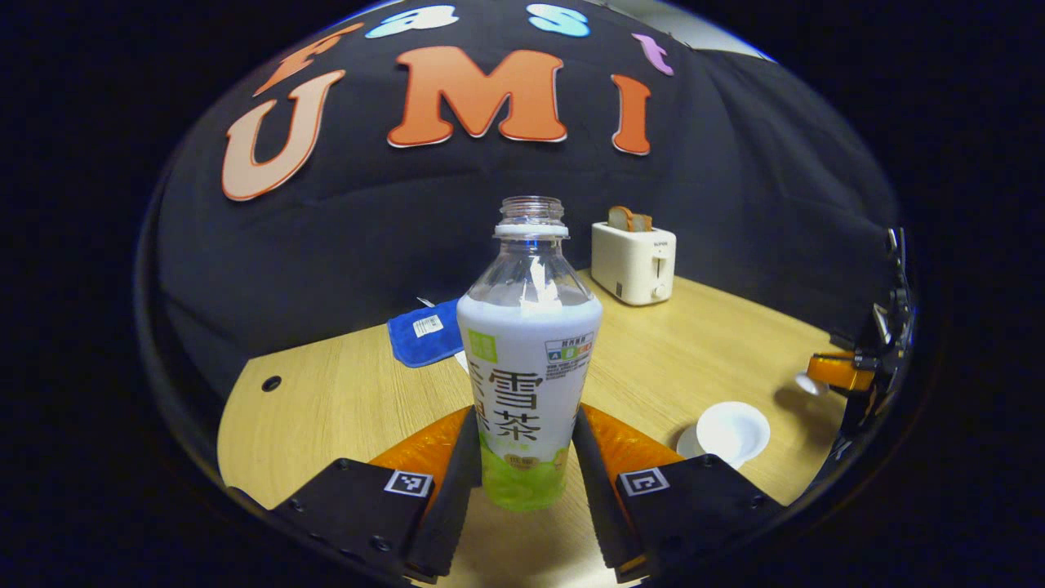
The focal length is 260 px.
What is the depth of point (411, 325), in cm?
47.3
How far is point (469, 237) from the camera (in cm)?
51.0
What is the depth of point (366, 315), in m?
0.49
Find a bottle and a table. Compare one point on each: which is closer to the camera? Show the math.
Bottle: at (529, 359), depth ≈ 8.6 cm
Table: at (326, 408), depth ≈ 28.1 cm
Comparison: 8.6 < 28.1
Closer to the camera: bottle
